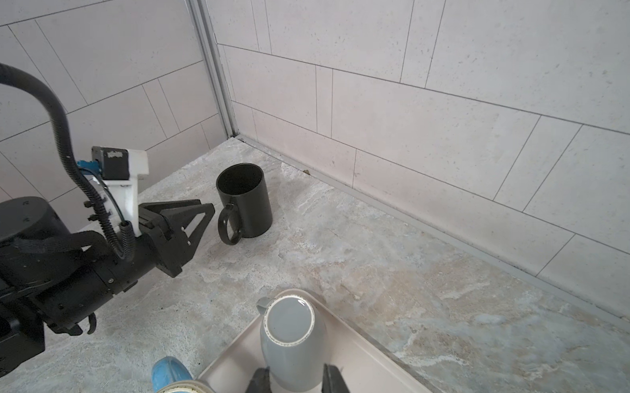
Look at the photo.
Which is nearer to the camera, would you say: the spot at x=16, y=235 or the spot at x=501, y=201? the spot at x=16, y=235
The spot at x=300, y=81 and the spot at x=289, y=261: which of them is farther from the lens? the spot at x=300, y=81
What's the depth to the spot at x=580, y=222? about 362 mm
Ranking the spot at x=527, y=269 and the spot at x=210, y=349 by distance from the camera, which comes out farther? the spot at x=527, y=269
